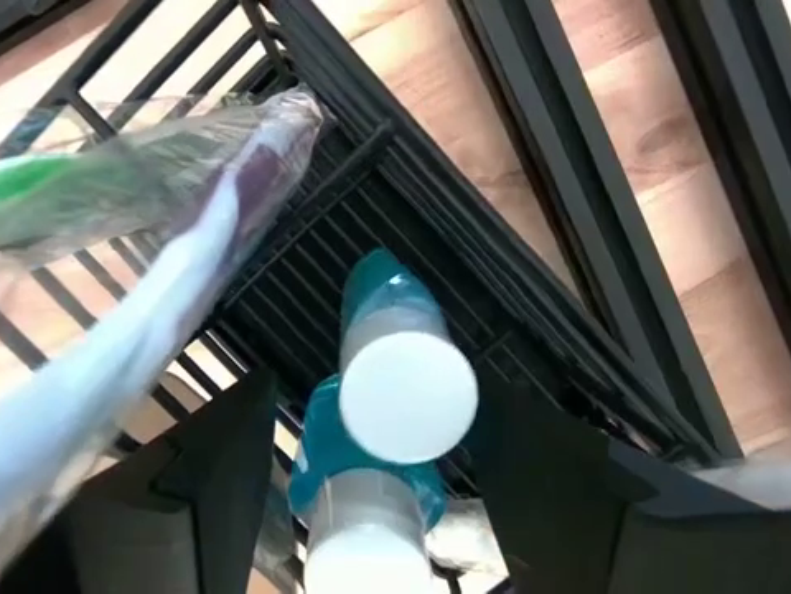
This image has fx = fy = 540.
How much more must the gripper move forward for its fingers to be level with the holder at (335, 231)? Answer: About 8 cm along the axis.
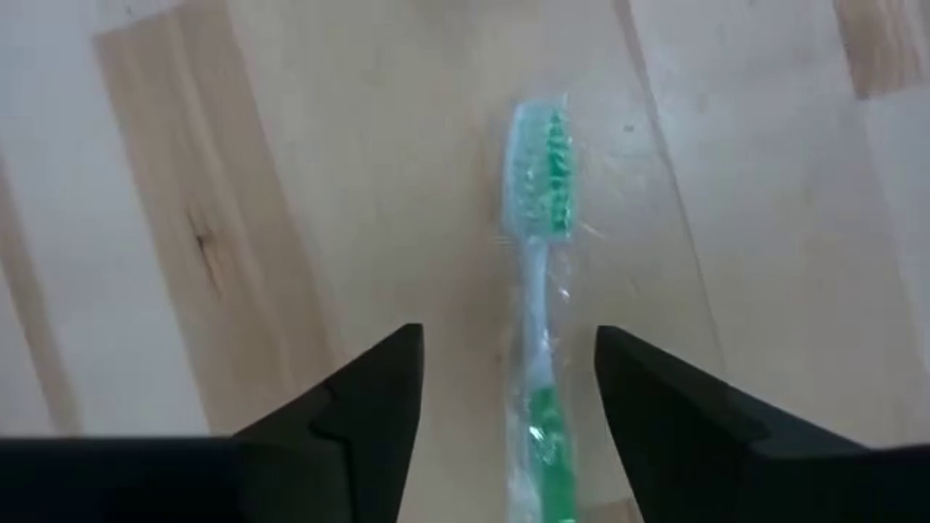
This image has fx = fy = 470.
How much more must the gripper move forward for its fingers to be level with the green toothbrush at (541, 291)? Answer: About 1 cm along the axis.
